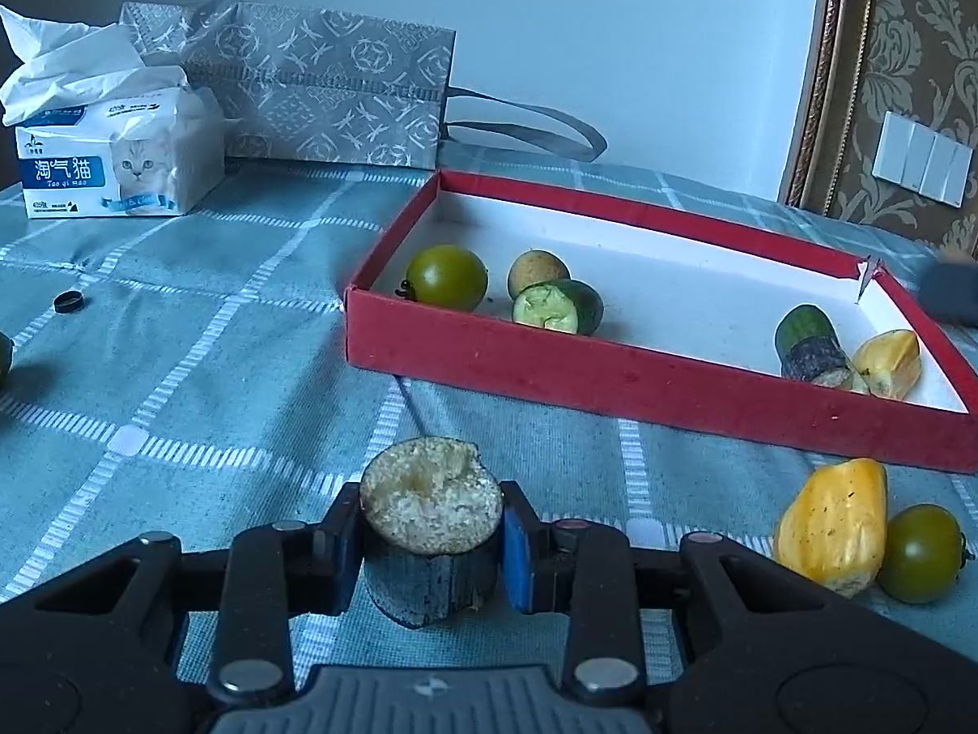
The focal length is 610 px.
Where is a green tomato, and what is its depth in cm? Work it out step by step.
Position in the image: (447, 277)
Edges: (407, 266), (487, 286)
Apparent size = sqrt((487 - 407)**2 + (286 - 266)**2) = 82 px
Physical size ~ 3.7 cm
Depth = focal length * physical size / apparent size = 610 * 3.7 / 82 = 27.5 cm
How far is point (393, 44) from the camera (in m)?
0.429
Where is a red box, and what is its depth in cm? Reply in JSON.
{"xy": [648, 378], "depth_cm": 21.5}
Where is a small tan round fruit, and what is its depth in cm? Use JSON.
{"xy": [538, 273], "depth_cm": 27.3}
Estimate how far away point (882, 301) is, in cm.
32.4
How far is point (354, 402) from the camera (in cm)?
22.6
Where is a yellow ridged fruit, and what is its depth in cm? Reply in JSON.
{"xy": [834, 526], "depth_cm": 14.9}
